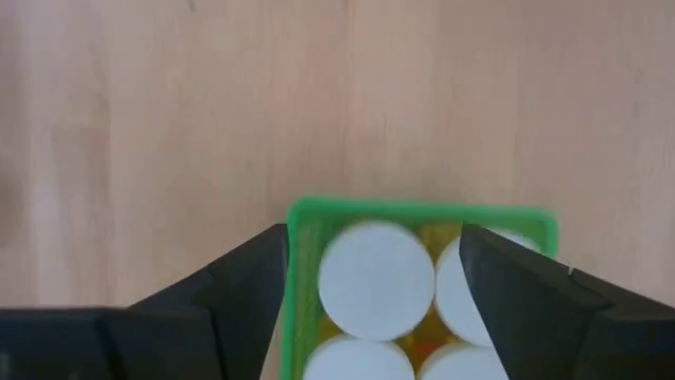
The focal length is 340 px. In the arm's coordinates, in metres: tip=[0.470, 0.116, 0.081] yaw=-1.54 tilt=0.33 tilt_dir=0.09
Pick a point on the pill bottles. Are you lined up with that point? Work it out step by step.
Pill bottles: pixel (377, 279)
Going straight down, the gripper lands at: (367, 239)
Error right in the image ≈ 0.004 m
Error up in the image ≈ -0.014 m
Image right, in the arm's axes = (cos(yaw), sin(yaw)) = (cos(-1.54), sin(-1.54)) = (0.031, -1.000)
Image up, in the arm's axes = (-sin(yaw), cos(yaw)) = (1.000, 0.031)
Move = error right × image right + error up × image up = 0.004 × (0.031, -1.000) + (-0.014) × (1.000, 0.031) = (-0.014, -0.004) m
New position = tip + move = (0.470, 0.116) + (-0.014, -0.004) = (0.456, 0.112) m
Length of the move = √((-0.014)² + (-0.004)²) = 0.015 m
Lined up (within 0.02 m)? 0.015 < 0.02, so yes
